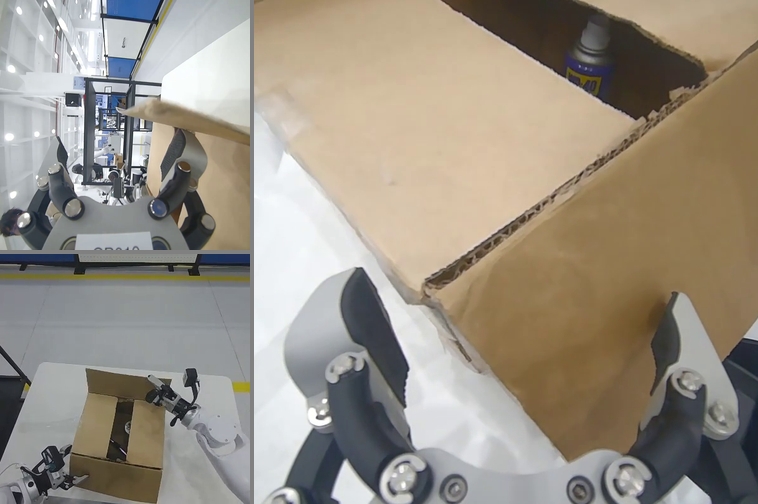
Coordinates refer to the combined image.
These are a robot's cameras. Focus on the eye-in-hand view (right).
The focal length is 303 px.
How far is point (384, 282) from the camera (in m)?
0.259
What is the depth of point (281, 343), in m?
0.240
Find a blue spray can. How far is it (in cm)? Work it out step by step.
Position in the image: (587, 64)
Opposite edges: (569, 52), (610, 58)
Span in the image = sqrt((610 - 569)^2 + (58 - 52)^2) = 41 px
Physical span: about 3.6 cm
Distance = focal length * physical span / span in the image = 303 * 3.6 / 41 = 26.6 cm
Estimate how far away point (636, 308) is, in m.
0.124
